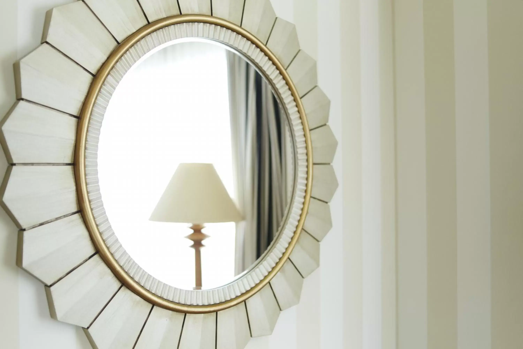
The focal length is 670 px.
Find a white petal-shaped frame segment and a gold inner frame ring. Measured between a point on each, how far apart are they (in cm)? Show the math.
White petal-shaped frame segment: pixel (52, 80), depth ≈ 117.3 cm
Gold inner frame ring: pixel (82, 167), depth ≈ 120.0 cm
Gap across the image ≈ 15.8 cm
Depth gap = 120.0 − 117.3 = 2.7 cm
Distance = √(gap across the image² + depth gap²) = √(15.8² + 2.7²) = 16.0 cm
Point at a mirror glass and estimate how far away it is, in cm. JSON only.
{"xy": [196, 165], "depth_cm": 134.6}
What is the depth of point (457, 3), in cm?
169.8
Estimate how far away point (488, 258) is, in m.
1.624
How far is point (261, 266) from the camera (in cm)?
145.9
